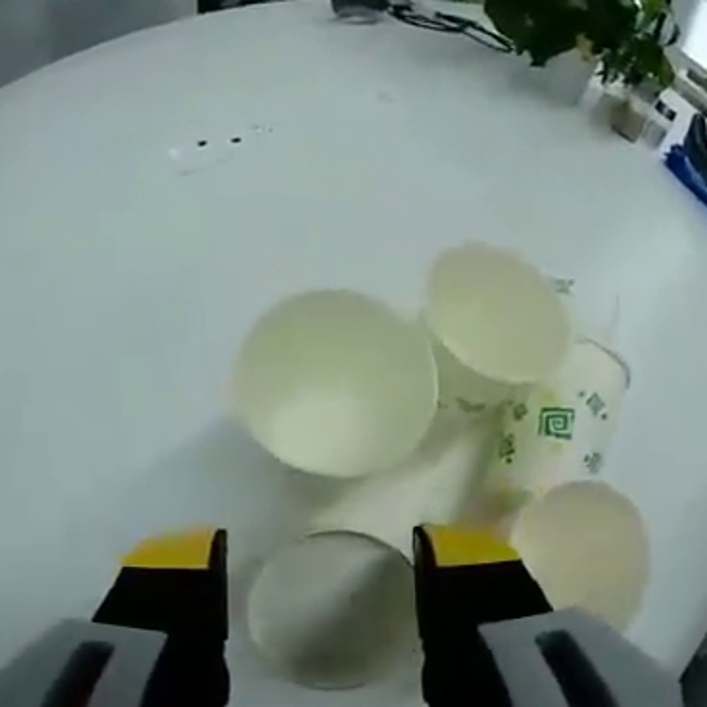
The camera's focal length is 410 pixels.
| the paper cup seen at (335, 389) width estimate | 74 millimetres |
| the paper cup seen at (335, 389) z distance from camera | 141 millimetres |
